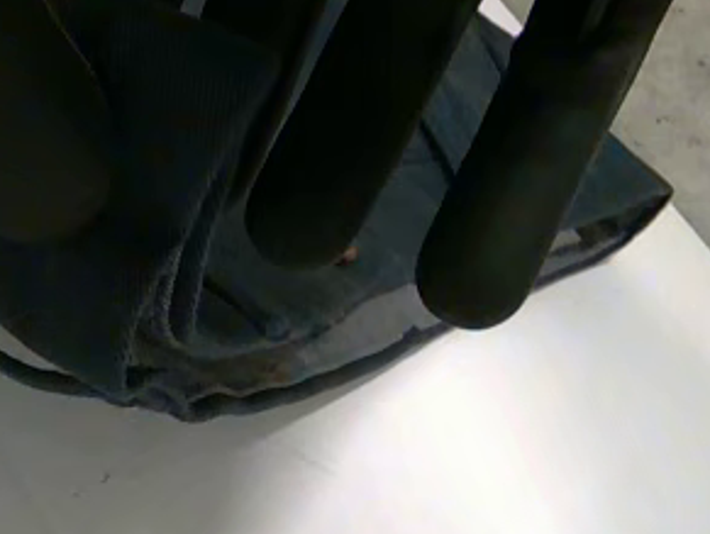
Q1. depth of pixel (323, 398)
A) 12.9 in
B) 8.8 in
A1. B

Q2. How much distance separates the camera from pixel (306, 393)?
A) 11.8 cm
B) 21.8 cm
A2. B

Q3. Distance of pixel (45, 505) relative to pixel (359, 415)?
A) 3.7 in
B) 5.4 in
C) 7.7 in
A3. A

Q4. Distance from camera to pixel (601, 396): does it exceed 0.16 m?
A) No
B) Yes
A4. B

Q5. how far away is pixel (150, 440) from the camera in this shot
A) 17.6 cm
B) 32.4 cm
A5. A

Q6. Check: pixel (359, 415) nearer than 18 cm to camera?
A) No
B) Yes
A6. A

